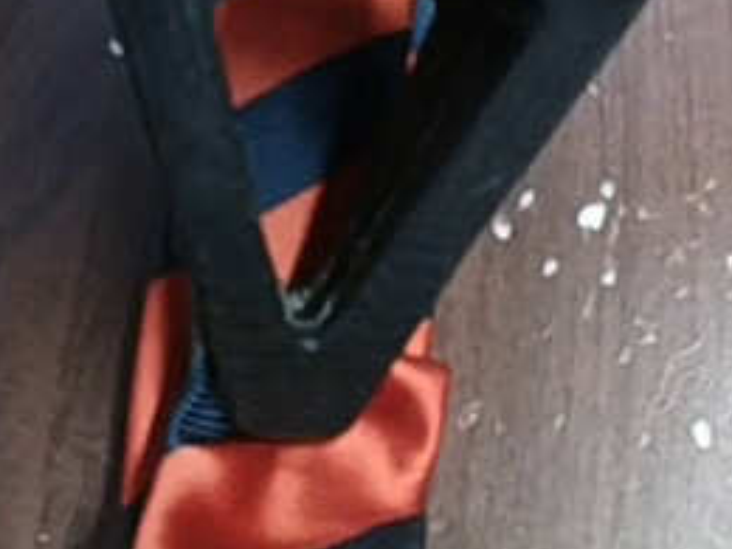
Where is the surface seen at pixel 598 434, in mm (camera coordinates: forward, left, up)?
(136, -34, -24)

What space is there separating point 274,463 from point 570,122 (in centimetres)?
8.3

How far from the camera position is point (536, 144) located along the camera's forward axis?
0.346 feet

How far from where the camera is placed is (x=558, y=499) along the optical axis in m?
0.132

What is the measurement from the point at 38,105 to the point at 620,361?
0.359 ft

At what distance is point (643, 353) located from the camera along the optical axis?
0.468 feet

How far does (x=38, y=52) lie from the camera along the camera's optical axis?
0.168 meters

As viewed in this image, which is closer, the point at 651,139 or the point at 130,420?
the point at 130,420

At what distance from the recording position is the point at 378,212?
115 mm

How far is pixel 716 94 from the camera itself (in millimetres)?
168

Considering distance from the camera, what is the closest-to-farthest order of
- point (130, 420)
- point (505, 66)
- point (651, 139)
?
point (505, 66) < point (130, 420) < point (651, 139)

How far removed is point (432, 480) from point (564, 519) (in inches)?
0.81

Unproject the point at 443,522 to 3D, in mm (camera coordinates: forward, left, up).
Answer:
(130, -11, -35)

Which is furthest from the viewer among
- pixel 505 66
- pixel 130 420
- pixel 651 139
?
pixel 651 139

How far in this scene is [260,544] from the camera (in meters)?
0.113

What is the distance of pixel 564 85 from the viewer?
0.334 feet

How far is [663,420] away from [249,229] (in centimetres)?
7.2

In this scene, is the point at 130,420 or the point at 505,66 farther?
the point at 130,420

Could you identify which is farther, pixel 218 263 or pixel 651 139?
pixel 651 139

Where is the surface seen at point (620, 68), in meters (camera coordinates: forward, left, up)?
(0.171, -0.048, 0.038)

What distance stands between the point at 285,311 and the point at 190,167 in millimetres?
22

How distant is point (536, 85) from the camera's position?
0.332ft
